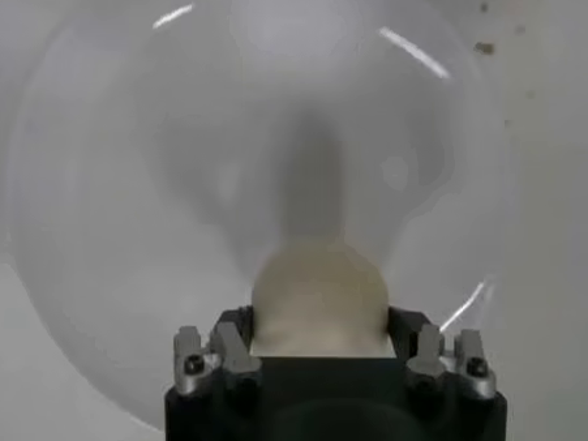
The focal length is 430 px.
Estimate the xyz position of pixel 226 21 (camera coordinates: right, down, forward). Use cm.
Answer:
(-4.2, -12.3, 26.4)

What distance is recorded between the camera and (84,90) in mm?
251

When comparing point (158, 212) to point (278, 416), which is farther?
point (158, 212)

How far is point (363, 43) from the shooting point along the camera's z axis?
27.4 cm

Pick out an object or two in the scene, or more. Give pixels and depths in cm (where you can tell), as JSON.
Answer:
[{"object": "round white plate", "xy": [115, 208], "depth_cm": 26.3}, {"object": "cream-white steamed baozi", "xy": [320, 287]}]

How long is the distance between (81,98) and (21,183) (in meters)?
0.06

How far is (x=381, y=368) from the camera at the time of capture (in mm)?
161

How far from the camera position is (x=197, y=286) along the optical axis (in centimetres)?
27.1

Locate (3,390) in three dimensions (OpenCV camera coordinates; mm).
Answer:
(-178, 104, 263)

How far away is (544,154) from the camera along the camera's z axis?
0.964 ft

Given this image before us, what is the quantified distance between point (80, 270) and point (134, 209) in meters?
0.05

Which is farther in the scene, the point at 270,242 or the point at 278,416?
the point at 270,242

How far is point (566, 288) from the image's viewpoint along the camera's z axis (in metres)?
0.30

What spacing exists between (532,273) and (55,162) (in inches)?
12.49

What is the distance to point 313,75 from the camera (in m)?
0.27

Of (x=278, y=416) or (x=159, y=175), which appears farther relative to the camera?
(x=159, y=175)

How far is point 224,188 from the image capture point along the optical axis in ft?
0.89
